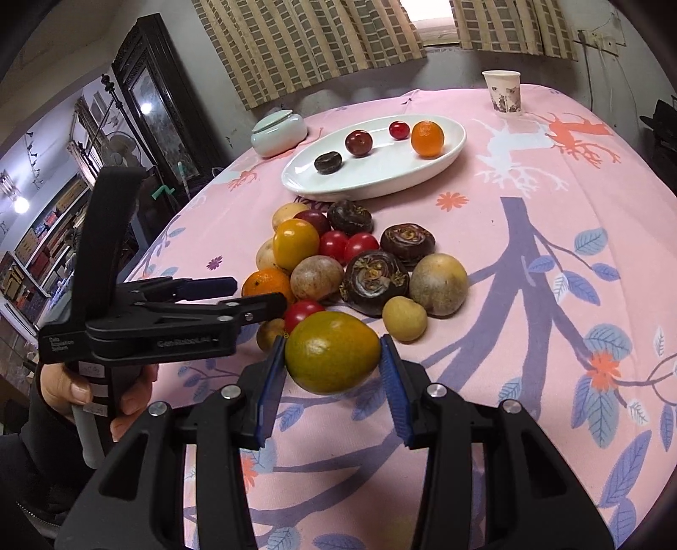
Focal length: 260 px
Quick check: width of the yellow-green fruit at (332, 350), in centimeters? 3.7 cm
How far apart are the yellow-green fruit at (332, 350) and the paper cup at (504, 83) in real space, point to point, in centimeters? 47.7 cm
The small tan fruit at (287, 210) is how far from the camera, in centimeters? 27.0 cm
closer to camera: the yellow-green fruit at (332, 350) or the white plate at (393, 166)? the yellow-green fruit
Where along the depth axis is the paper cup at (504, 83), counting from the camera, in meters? 0.269 m
